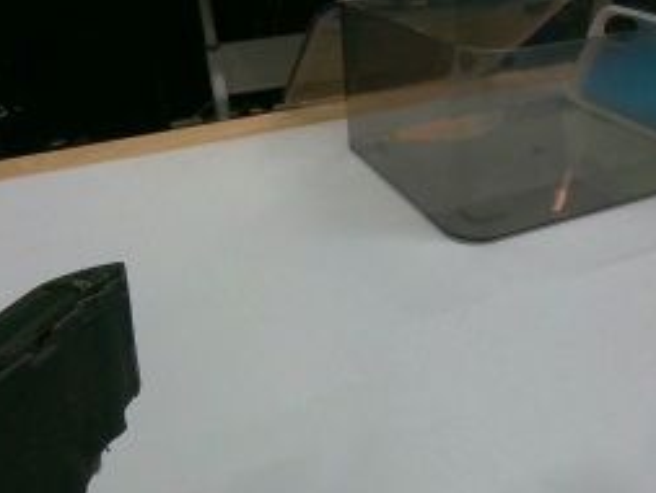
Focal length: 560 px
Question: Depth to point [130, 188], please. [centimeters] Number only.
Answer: 37.2

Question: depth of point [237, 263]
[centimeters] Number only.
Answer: 29.1

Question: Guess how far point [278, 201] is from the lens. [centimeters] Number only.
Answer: 34.5

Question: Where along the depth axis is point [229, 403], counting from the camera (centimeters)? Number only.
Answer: 21.2

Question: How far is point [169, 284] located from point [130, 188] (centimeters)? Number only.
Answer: 11.9

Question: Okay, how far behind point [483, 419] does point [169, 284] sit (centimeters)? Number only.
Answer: 8.2

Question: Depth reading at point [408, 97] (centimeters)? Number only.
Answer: 30.2

